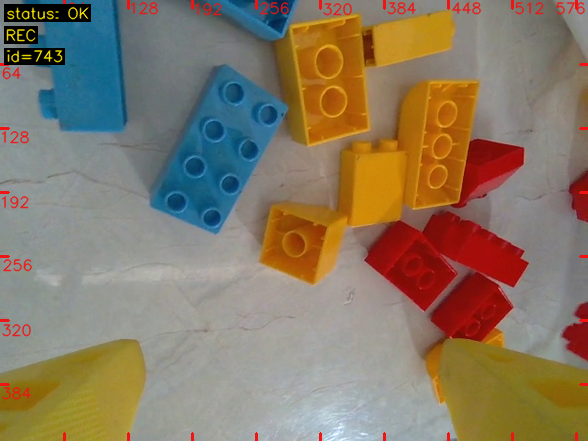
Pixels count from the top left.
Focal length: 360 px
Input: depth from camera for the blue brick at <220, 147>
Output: 14.6 centimetres
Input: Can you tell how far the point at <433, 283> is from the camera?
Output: 21.5 centimetres
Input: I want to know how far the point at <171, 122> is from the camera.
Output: 15.4 centimetres
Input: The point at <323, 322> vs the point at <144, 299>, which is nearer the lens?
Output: the point at <144, 299>
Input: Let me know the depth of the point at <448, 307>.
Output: 25.1 centimetres
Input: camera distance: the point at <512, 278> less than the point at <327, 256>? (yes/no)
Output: no
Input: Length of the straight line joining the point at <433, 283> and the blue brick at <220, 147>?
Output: 14.9 centimetres
